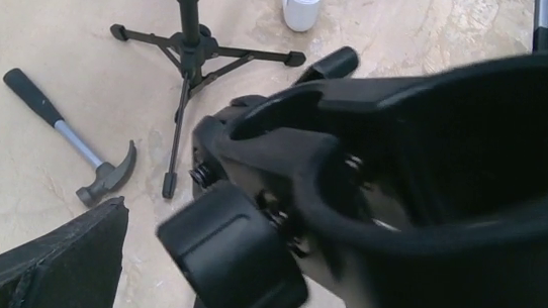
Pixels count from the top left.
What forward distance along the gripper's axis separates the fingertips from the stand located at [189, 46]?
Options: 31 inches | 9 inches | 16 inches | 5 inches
9 inches
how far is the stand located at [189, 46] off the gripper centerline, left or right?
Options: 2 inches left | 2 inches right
2 inches left
